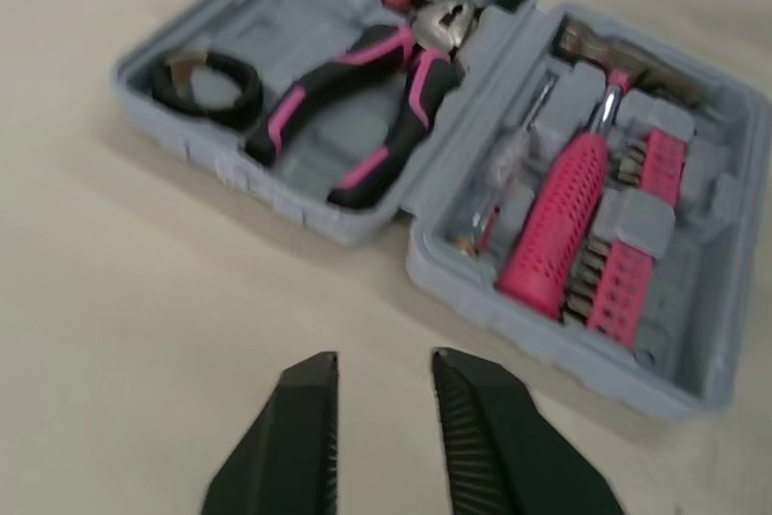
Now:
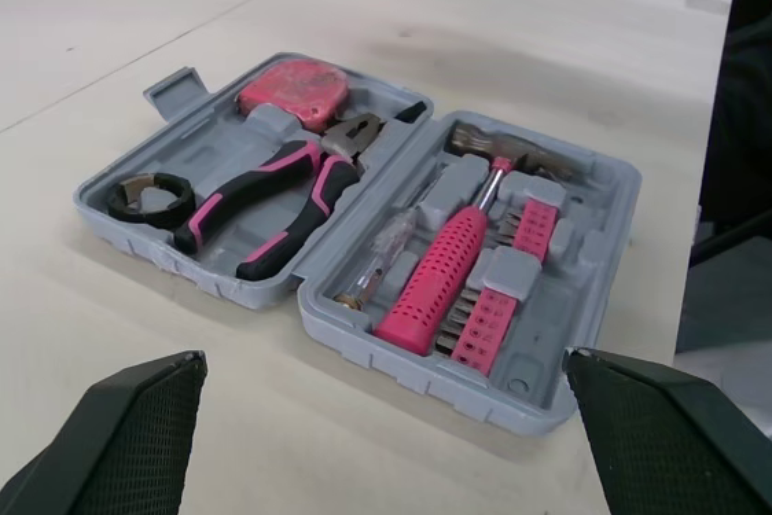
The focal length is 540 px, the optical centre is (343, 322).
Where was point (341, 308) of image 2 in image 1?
[461, 256]
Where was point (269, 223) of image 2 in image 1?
[355, 132]
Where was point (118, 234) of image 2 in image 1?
[173, 134]
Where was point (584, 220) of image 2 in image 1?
[708, 159]
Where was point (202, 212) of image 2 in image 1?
[283, 114]
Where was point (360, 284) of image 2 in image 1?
[476, 226]
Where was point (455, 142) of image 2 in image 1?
[563, 44]
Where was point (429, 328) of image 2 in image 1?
[560, 288]
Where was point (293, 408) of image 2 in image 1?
[400, 373]
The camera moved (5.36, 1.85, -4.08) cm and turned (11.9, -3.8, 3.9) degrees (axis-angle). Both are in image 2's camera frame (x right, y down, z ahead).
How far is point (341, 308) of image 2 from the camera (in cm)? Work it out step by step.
Same point in image 1: (461, 256)
Lens distortion: small
With the camera's turn undone = (461, 256) rotated by (-11.9, 3.8, -3.9) degrees = (497, 359)
Disparity in x = 497 - 341 = 156 px
Pixels from centre = 497 - 343 = 154 px
Depth = (focal length × move right - pixels from centre × move ahead) / disparity = (540 × 5.36 - 154 × (-4.08)) / 156 = (2894.4 - (-628.32)) / 156 = 3522.72 / 156 = 22.6 cm
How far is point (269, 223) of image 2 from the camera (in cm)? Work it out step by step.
Same point in image 1: (355, 132)
Lens distortion: small
With the camera's turn undone = (355, 132) rotated by (-11.9, 3.8, -3.9) degrees = (381, 249)
Disparity in x = 381 - 269 = 112 px
Pixels from centre = 381 - 343 = 38 px
Depth = (focal length × move right - pixels from centre × move ahead) / disparity = (540 × 5.36 - 38 × (-4.08)) / 112 = (2894.4 - (-155.04)) / 112 = 3049.44 / 112 = 27.2 cm
